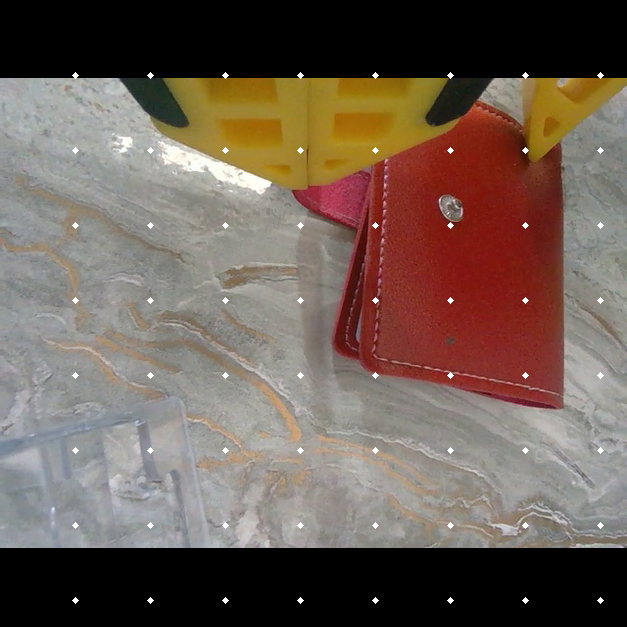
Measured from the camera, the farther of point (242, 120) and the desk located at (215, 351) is the desk located at (215, 351).
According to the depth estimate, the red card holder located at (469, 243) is 0.110 m from the camera.
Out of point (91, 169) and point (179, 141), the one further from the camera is point (91, 169).
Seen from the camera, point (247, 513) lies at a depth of 0.105 m.
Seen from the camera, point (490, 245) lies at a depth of 0.113 m.
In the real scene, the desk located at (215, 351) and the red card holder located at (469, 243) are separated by 0.079 m, point to point.
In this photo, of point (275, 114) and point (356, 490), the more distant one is point (356, 490).
